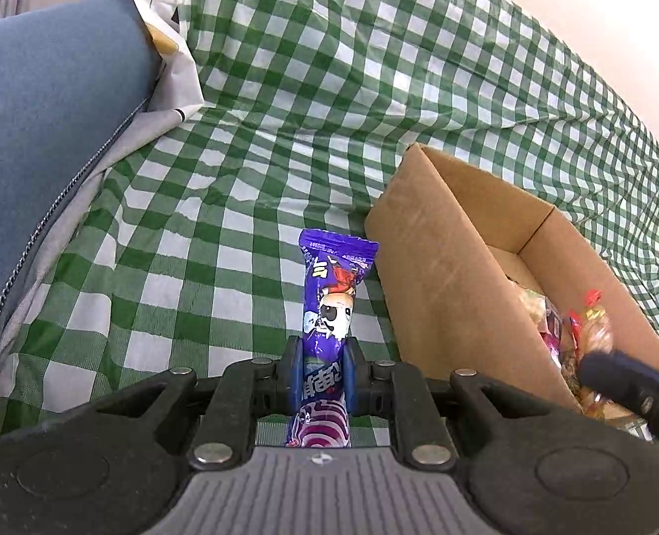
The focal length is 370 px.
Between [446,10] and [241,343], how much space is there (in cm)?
65.6

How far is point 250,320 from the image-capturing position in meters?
0.292

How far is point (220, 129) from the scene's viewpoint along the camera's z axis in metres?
0.488

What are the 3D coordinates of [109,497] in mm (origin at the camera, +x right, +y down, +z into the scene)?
(-35, 38, 43)

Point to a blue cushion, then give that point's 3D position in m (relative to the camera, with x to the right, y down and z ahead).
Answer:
(20, 147), at (-0.192, -0.073, 0.160)

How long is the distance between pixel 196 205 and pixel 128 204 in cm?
7.2

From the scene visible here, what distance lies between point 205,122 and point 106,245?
319 millimetres

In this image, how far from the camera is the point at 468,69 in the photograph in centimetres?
60.1

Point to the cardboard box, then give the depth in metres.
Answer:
(439,282), 0.301 metres

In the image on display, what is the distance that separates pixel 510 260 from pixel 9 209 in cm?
59.1

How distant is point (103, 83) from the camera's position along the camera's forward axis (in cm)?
27.3

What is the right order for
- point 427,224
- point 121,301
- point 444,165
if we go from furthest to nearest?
point 444,165 → point 427,224 → point 121,301

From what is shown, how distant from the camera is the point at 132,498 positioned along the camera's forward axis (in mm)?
45

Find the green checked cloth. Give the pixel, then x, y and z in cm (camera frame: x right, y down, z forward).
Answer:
[184,242], at (-13.3, -2.3, 32.3)

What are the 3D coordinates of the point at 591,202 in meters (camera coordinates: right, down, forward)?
(0.672, -0.160, 0.766)

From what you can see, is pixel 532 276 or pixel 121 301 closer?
pixel 121 301

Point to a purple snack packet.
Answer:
(331, 301)

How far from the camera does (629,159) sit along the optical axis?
2.595 ft

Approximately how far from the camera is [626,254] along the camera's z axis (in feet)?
3.026

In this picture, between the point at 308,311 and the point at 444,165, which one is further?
the point at 444,165

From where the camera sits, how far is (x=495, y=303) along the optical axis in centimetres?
23.5
